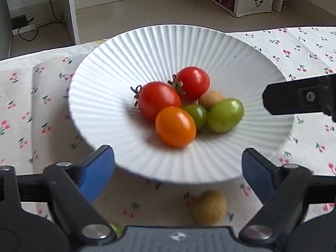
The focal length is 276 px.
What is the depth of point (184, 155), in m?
0.22
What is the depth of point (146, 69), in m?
0.30
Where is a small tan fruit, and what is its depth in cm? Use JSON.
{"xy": [210, 99], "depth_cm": 25.9}
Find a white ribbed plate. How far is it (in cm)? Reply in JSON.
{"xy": [119, 71], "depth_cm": 28.5}
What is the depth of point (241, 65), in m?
0.30
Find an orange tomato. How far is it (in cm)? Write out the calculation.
Location: (175, 127)
Endpoints: (162, 109), (188, 144)
Apparent size = sqrt((188 - 162)^2 + (144 - 109)^2) = 44 px
True size: about 3.5 cm
Distance = focal length * true size / apparent size = 276 * 3.5 / 44 = 22.0 cm
